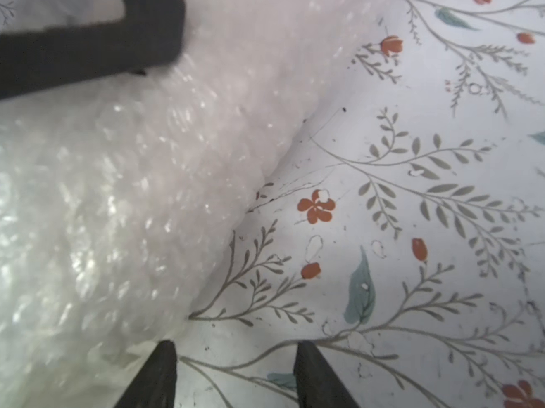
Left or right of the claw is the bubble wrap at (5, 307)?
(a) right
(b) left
(b)
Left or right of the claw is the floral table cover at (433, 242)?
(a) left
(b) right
(b)
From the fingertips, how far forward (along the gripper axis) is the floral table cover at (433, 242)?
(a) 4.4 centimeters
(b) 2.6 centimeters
(a)
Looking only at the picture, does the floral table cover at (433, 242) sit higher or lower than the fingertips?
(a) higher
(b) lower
(a)
